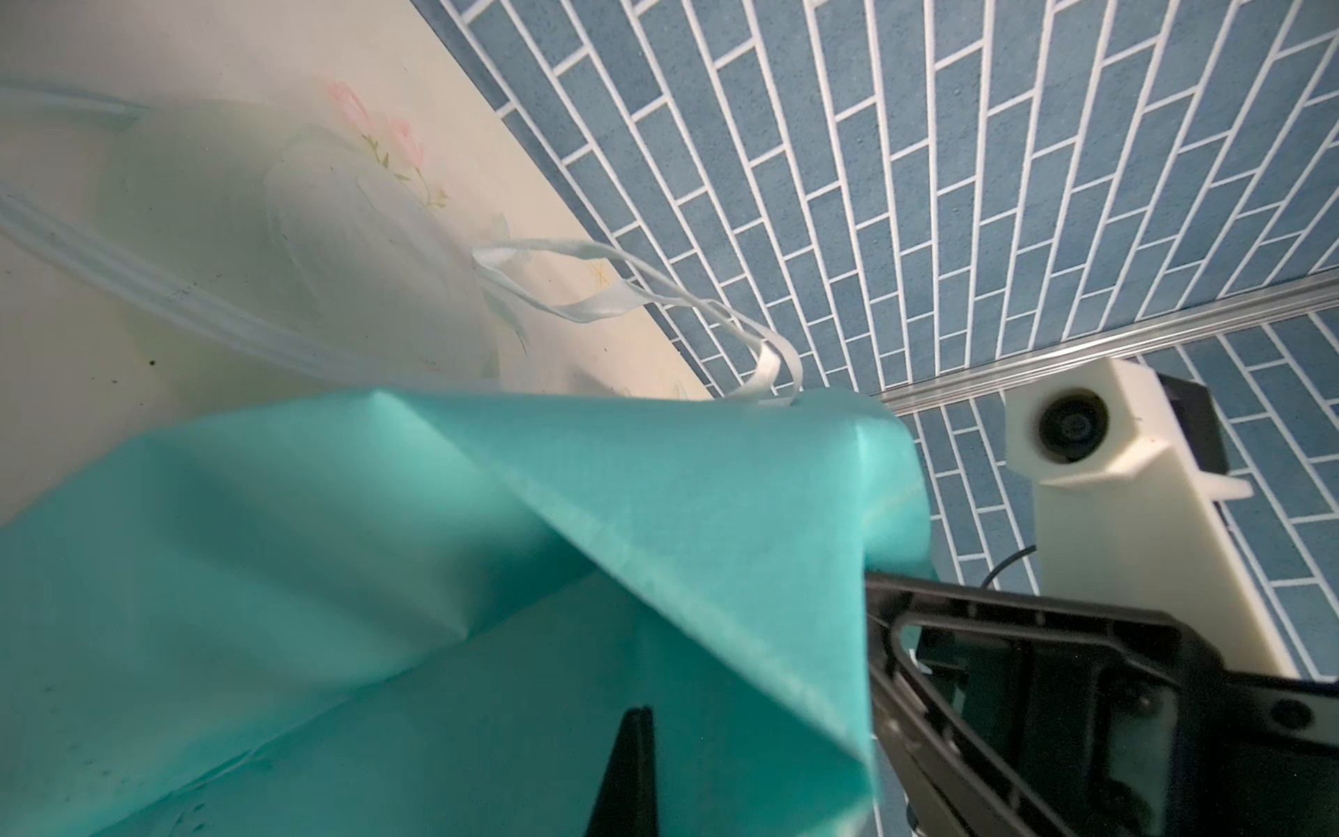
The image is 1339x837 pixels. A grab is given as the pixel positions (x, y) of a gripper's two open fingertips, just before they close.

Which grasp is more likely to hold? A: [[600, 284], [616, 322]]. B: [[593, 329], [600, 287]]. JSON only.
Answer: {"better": "A", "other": "finger_hits_object"}

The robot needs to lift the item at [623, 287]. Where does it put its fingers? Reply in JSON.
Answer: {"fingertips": [[598, 279], [616, 328]]}

